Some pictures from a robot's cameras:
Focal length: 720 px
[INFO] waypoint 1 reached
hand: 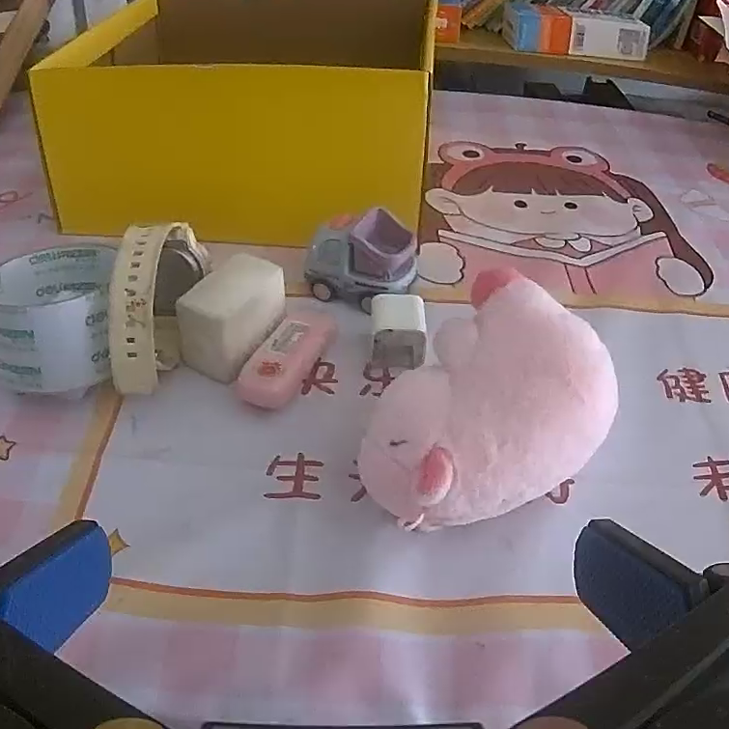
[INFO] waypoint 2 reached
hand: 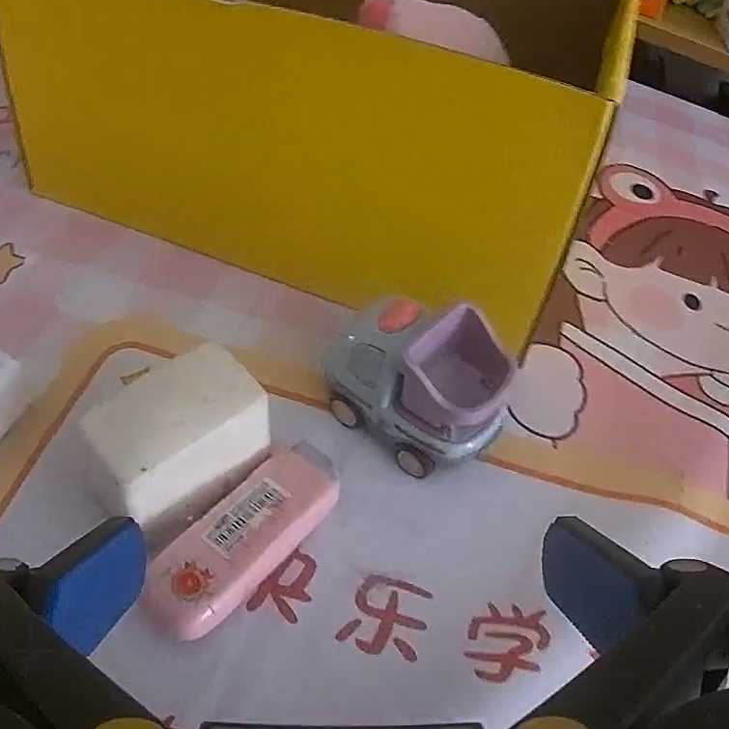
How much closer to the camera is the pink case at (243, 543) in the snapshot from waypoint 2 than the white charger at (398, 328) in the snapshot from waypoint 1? 145 mm
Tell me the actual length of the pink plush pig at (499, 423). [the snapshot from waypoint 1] 104 mm
